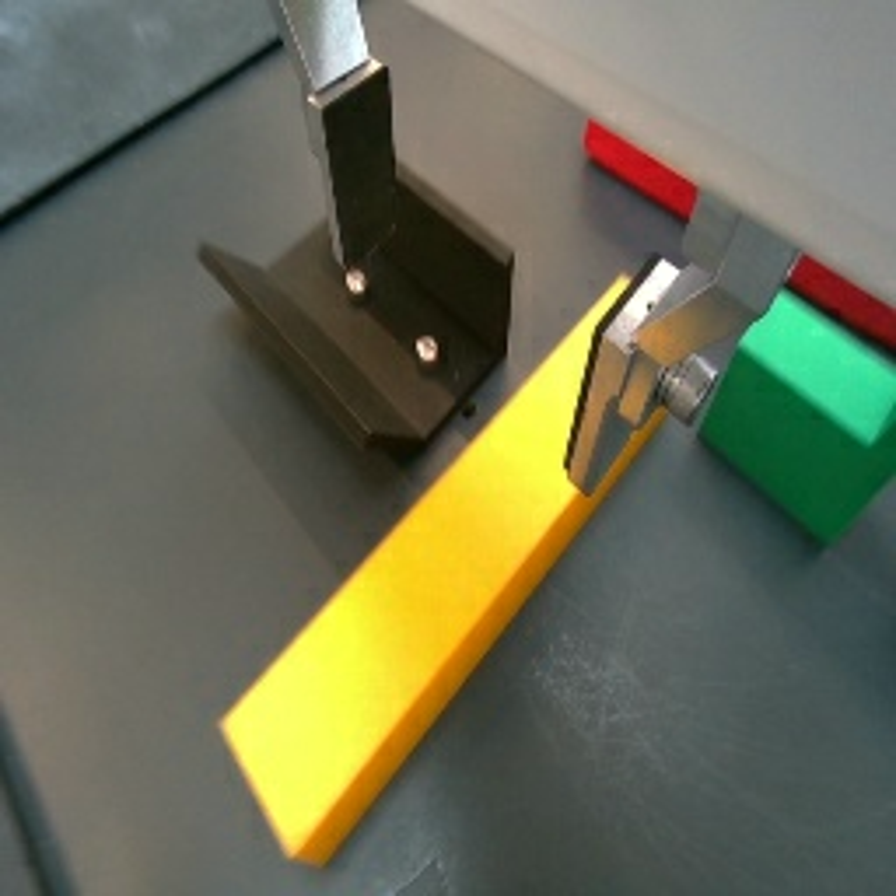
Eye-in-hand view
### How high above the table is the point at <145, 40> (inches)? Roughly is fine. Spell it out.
One inch.

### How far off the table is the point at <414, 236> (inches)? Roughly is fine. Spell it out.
One inch.

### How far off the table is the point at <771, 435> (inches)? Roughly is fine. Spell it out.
One inch.

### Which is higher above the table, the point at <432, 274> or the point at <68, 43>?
The point at <68, 43>.

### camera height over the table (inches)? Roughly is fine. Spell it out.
Eight inches.

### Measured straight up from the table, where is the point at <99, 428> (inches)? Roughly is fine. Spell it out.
Zero inches.

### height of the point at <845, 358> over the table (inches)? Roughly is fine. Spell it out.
Two inches.

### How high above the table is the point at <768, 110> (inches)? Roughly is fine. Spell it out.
Seven inches.

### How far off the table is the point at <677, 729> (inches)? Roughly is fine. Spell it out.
Zero inches.

